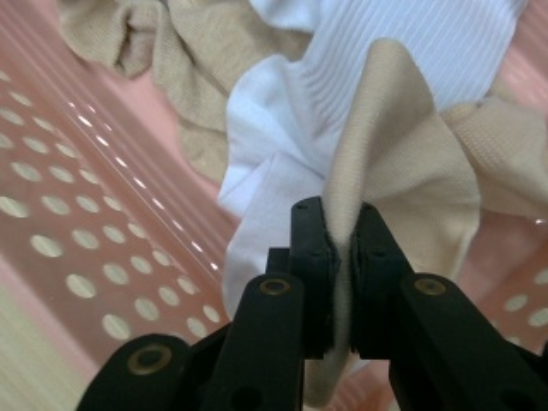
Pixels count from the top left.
Q: In terms of distance from the camera, does the point at (x=165, y=47) exceed the point at (x=103, y=89)?
A: no
Q: Estimate how far from the lens the point at (x=35, y=283) is. Use m.
A: That's 0.096 meters.
Q: What's the 3D distance the point at (x=91, y=88) to the point at (x=235, y=88), in m?
A: Around 0.081 meters.
Q: depth of the point at (x=91, y=88) relative to the point at (x=345, y=214), how much more
Use m.
A: Roughly 0.088 meters farther from the camera.
Q: Check: the point at (x=235, y=88) nearer than 0.09 meters to camera?
A: no
Q: i need the depth for the point at (x=521, y=190)
Use m.
A: 0.109 meters from the camera.
Q: What's the spatial distance between the point at (x=35, y=283) and the point at (x=165, y=47), in m?
A: Looks like 0.102 meters.
